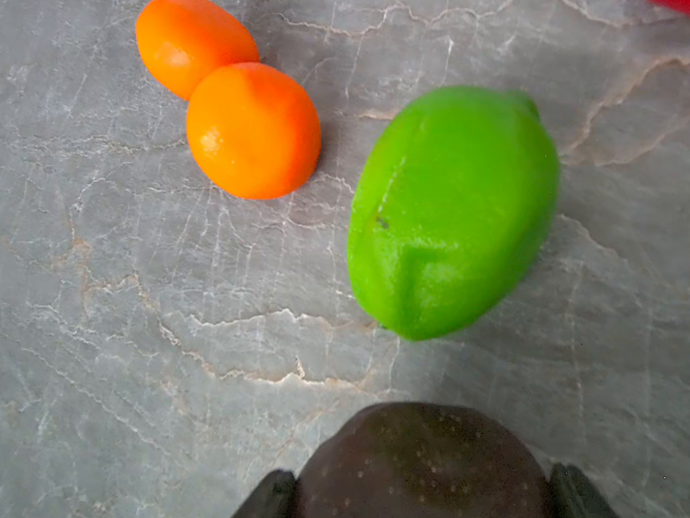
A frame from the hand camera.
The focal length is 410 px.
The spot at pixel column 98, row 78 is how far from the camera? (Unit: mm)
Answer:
Roughly 260 millimetres.
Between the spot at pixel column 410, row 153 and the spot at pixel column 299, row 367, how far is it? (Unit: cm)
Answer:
That's roughly 9.2 centimetres.
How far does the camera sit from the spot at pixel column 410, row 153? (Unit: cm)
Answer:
9.2 centimetres or so.
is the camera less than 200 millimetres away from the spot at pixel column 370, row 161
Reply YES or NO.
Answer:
YES
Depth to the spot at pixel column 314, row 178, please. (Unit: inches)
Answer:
It's 6.6 inches away.
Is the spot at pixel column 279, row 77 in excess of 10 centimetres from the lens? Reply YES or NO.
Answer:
YES
